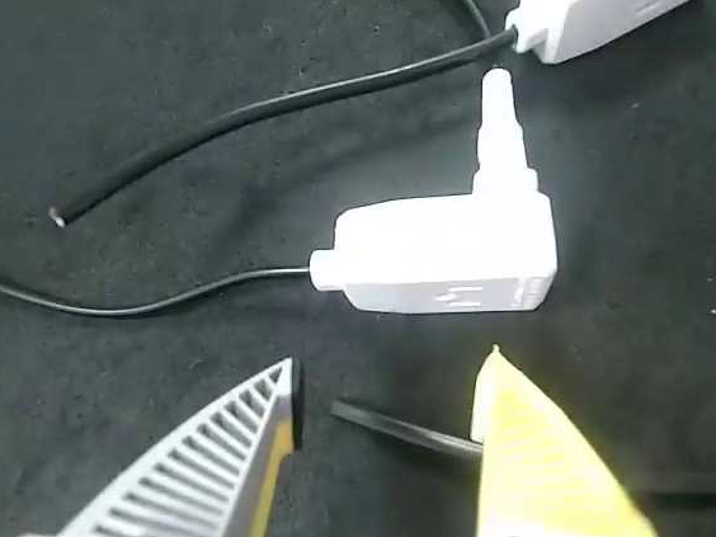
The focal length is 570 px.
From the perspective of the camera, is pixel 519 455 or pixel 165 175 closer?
pixel 519 455

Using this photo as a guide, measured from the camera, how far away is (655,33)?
172 mm

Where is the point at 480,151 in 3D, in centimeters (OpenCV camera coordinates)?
(3.1, -3.0, 14.9)

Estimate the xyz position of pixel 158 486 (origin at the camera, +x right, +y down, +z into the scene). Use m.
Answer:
(-0.031, 0.034, 0.087)

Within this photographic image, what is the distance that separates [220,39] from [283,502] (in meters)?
0.153

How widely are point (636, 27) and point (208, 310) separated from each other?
15.0cm

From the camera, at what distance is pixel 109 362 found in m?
0.172

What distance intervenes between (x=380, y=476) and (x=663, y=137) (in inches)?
4.74

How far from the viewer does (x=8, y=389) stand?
0.175 meters

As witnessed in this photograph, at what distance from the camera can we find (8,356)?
0.179 m

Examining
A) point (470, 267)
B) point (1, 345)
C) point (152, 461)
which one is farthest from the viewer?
point (1, 345)

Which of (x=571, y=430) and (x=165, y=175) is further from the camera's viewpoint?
(x=165, y=175)

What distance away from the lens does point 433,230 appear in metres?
0.137

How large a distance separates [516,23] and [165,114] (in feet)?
0.379

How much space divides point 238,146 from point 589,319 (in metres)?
0.118

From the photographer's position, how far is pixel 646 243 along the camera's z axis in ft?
0.508

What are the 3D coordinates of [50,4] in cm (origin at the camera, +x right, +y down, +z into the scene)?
(-11.9, -10.2, 22.2)

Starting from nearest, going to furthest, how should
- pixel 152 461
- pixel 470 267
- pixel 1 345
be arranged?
pixel 152 461, pixel 470 267, pixel 1 345

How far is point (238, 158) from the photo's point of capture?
186 millimetres

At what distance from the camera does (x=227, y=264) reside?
17.6cm

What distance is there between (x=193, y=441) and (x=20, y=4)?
0.212m

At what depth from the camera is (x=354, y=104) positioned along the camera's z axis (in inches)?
7.27

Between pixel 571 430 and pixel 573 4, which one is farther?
pixel 573 4
